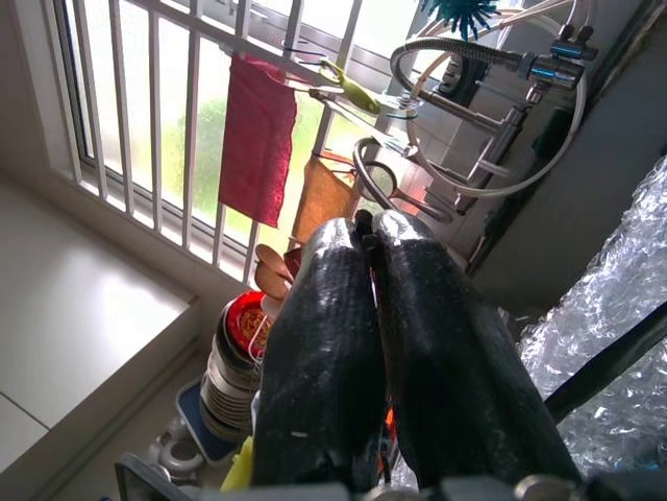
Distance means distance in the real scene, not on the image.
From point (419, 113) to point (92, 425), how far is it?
1028 mm

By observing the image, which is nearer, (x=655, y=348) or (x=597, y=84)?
(x=655, y=348)

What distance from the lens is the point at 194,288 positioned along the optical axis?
1.186m

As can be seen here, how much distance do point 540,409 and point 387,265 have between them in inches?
1.30

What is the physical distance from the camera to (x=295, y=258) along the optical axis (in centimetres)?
93.0

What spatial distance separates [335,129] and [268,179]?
0.189m

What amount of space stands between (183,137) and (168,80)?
129mm

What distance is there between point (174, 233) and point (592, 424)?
3.720 feet

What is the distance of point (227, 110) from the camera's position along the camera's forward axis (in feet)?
2.849

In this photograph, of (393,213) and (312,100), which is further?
(312,100)

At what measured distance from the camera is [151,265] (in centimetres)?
122.9

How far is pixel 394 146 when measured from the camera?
2.143 ft

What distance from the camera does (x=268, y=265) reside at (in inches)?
35.67

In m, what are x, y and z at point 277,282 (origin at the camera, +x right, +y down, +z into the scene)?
(-0.120, 0.087, 0.896)

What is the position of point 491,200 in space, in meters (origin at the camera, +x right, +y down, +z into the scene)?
(0.245, -0.063, 0.649)

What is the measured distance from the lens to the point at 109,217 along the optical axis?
1214 millimetres

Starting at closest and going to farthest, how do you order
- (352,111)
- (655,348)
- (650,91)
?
1. (655,348)
2. (650,91)
3. (352,111)

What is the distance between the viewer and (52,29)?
3.416ft

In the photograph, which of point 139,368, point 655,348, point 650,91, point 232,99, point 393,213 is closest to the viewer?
point 393,213

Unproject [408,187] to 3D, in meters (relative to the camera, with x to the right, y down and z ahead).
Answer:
(0.131, -0.096, 0.741)

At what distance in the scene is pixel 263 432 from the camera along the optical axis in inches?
2.48

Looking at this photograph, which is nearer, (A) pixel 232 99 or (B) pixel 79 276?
(A) pixel 232 99

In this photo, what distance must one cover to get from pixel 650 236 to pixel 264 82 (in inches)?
29.87
